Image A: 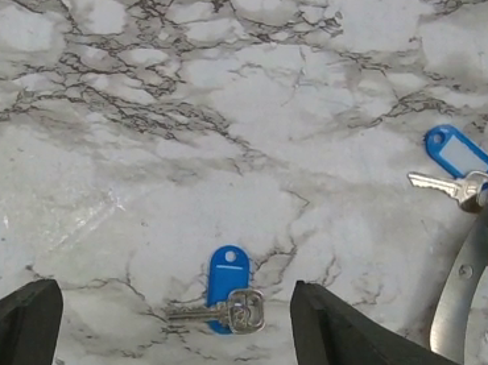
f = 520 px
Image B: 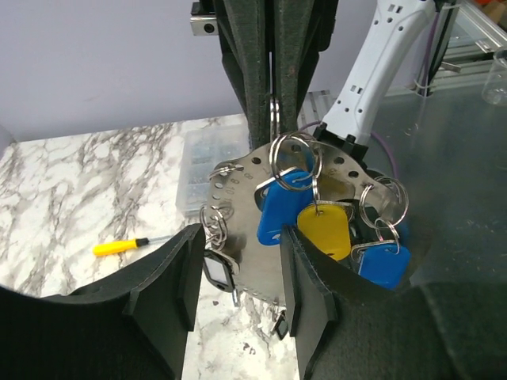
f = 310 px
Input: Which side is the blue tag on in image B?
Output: right
